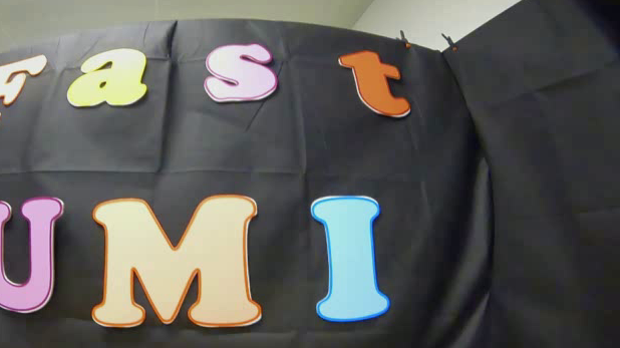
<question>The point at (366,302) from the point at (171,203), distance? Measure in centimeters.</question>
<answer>about 49.9 cm</answer>
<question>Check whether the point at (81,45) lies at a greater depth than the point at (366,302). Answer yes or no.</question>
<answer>yes</answer>
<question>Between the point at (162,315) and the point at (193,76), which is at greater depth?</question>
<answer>the point at (193,76)</answer>
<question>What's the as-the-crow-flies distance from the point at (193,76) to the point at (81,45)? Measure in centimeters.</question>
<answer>about 41.4 cm</answer>
